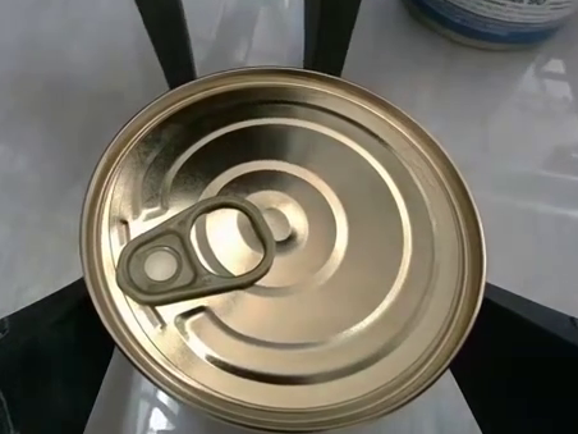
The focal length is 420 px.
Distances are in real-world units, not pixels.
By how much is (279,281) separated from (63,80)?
5.65 inches

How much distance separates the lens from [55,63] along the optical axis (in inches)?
6.74

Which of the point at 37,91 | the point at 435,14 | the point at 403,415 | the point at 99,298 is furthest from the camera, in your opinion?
the point at 435,14

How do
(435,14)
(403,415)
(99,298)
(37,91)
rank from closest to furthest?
(99,298) < (403,415) < (37,91) < (435,14)

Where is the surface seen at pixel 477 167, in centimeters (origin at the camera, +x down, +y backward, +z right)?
(-2.0, -17.4, 7.4)

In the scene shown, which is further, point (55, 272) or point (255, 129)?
point (55, 272)

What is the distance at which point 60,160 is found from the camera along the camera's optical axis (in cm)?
14.9

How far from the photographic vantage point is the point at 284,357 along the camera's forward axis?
0.08 m

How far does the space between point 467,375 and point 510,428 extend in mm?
13

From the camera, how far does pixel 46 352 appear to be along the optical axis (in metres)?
0.07

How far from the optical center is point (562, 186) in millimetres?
175

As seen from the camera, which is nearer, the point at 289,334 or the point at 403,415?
the point at 289,334

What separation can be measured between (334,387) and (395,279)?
0.02m

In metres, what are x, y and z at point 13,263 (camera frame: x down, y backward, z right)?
(0.015, -0.128, -0.091)

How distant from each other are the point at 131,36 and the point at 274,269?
153 mm

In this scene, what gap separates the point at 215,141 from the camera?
0.09 m

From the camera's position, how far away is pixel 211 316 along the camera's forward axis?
8.0cm

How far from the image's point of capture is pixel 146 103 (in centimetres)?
16.7

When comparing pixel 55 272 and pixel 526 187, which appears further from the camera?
pixel 526 187

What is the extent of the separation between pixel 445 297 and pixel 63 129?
147 millimetres

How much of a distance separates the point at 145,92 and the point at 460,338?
5.85 inches

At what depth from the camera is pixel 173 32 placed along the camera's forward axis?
10.6cm

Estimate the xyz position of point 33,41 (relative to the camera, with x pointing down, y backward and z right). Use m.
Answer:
(-0.079, -0.176, -0.115)
